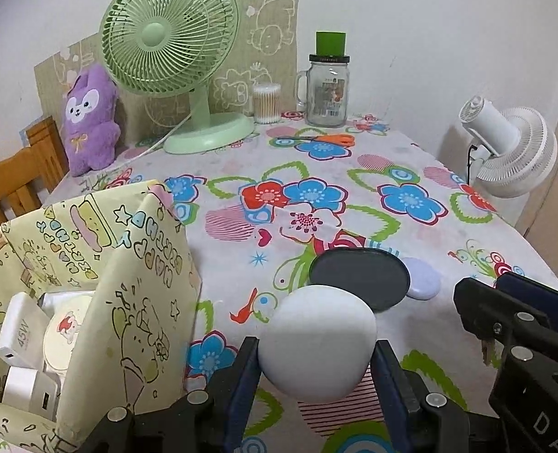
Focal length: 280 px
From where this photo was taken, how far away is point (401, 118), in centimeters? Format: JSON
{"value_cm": 66.0}

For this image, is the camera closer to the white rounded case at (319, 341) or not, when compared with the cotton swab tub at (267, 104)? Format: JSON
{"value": true}

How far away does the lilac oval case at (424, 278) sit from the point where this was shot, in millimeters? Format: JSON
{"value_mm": 199}

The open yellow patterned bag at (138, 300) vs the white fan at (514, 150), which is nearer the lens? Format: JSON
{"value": "open yellow patterned bag"}

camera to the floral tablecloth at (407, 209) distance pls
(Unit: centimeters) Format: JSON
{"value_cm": 28.3}

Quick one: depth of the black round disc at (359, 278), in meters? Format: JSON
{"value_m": 0.195}

